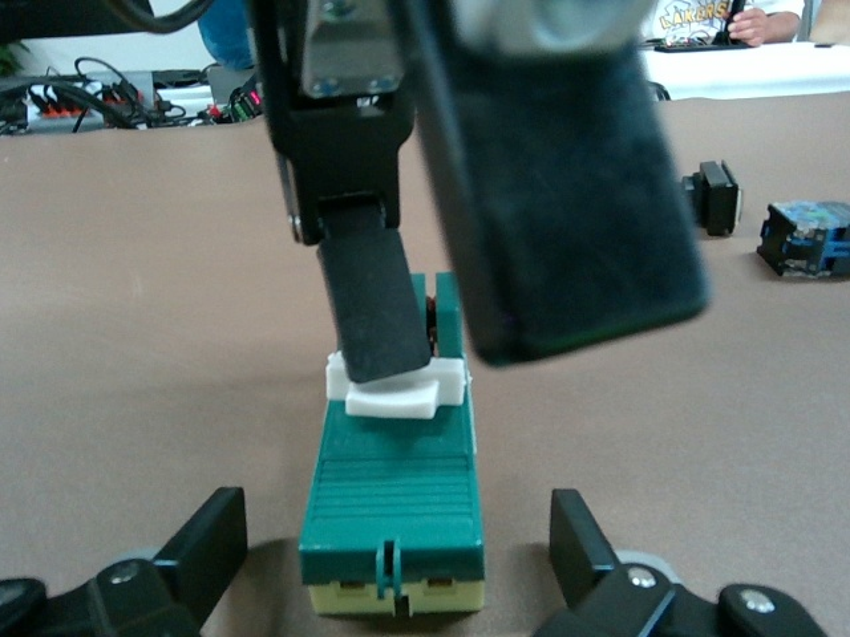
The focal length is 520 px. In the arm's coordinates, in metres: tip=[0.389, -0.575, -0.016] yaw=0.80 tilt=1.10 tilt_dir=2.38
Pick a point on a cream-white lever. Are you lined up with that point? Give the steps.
Cream-white lever: at (399, 393)
Going straight down, the gripper lands at: (396, 518)
Offset right in the image ≈ 0.004 m
Offset up in the image ≈ 0.003 m
Image right, in the arm's axes = (cos(yaw), sin(yaw)) = (cos(0.80), sin(0.80)) = (0.697, 0.717)
Image up, in the arm's axes = (-sin(yaw), cos(yaw)) = (-0.717, 0.697)
Move = offset right × image right + offset up × image up = 0.004 × (0.697, 0.717) + 0.003 × (-0.717, 0.697) = (0.001, 0.005) m
Target = tip + move = (0.389, -0.575) + (0.001, 0.005) = (0.390, -0.570) m
Distance to move = √(0.001² + 0.005²) = 0.005 m
Lined up (within 0.02 m)? 0.005 < 0.02, so yes
